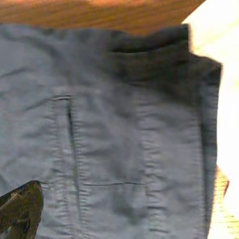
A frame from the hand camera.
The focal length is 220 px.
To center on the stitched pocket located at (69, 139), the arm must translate left.
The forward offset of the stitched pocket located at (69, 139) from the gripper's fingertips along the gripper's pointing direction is 4.0 in.
